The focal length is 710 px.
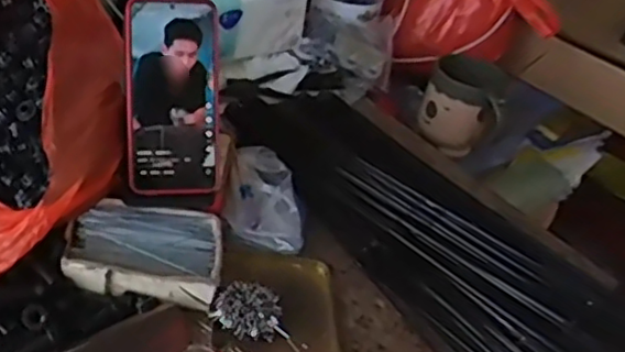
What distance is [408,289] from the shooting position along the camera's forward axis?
643 millimetres

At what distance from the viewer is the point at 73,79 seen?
0.57 metres

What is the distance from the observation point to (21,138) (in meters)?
0.56

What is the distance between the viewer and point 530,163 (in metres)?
1.22

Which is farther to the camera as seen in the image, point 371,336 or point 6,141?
point 371,336

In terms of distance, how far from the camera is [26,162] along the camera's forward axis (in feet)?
1.79

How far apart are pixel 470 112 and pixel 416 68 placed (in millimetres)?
154

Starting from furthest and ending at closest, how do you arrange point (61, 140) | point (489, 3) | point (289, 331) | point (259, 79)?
point (489, 3) > point (259, 79) > point (289, 331) > point (61, 140)

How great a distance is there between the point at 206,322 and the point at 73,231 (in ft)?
0.44

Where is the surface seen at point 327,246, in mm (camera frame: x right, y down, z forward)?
(10, 66, 673)

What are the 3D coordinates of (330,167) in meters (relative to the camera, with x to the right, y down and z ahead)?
(0.014, -0.008, 0.702)

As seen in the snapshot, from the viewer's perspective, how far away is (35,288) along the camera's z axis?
1.689 ft

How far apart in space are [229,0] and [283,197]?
0.29m

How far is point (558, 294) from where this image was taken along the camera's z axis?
634 millimetres

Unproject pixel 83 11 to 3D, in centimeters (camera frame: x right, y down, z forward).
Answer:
(-20.2, -14.6, 60.6)

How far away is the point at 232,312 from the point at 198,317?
2.9cm

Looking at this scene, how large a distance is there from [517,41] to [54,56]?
27.15 inches

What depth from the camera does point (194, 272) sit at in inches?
22.95

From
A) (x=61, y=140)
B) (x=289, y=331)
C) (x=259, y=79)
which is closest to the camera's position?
(x=61, y=140)

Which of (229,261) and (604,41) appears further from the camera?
(604,41)

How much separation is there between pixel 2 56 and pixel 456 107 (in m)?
0.55

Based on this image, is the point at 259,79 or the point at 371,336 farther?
the point at 259,79

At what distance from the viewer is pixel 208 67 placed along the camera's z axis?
23.72 inches
